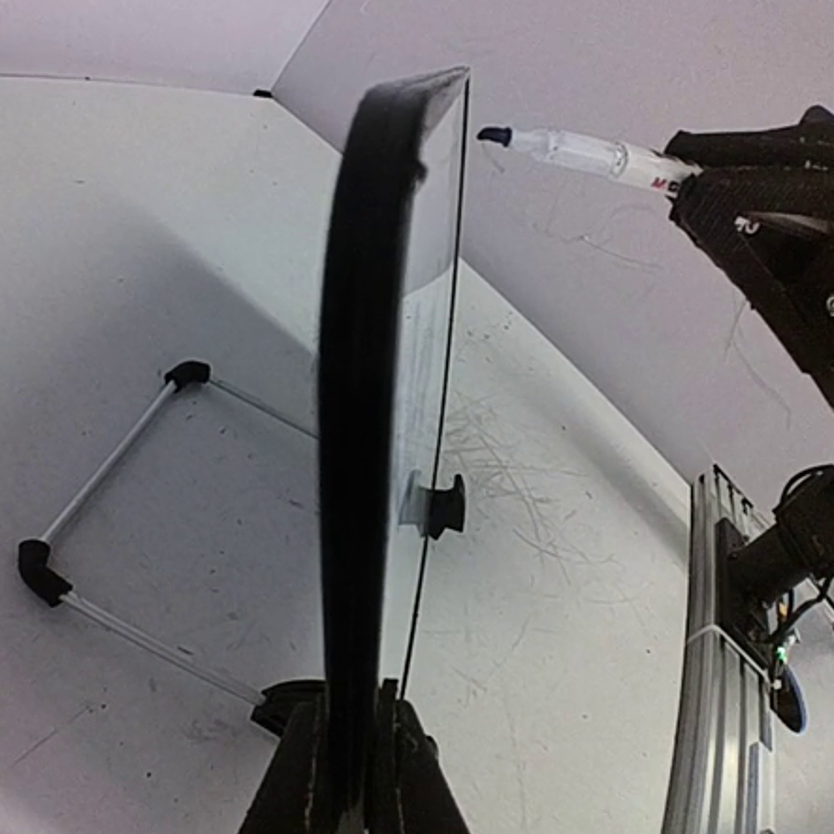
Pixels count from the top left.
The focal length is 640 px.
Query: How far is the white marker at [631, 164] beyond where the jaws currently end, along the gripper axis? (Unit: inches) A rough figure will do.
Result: 3
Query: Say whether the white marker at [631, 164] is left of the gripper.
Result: No
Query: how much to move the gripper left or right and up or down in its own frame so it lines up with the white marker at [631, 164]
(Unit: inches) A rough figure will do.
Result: right by 3, up by 3
